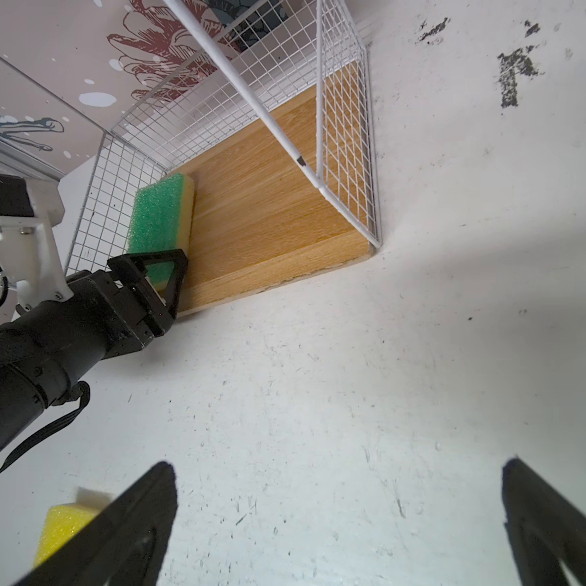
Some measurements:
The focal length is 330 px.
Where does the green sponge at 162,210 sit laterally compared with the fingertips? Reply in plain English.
18.4 centimetres left to line up with the green sponge at 162,210.
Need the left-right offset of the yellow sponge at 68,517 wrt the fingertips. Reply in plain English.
Roughly 24.5 centimetres left for the yellow sponge at 68,517.
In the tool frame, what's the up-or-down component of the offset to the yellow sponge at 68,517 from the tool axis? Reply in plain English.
Go 22.3 centimetres down.
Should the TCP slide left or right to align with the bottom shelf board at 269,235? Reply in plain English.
From what I can see, left.
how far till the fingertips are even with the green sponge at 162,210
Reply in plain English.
Roughly 28.8 centimetres ahead of the tips.
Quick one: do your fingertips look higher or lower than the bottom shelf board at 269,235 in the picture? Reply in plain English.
In the picture, the fingertips appear lower than the bottom shelf board at 269,235.
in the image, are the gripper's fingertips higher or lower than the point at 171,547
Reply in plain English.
The gripper's fingertips are higher in the image.
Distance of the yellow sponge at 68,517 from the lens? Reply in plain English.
About 30.0 centimetres.
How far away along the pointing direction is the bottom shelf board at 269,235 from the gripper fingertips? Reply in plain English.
About 21.3 centimetres.
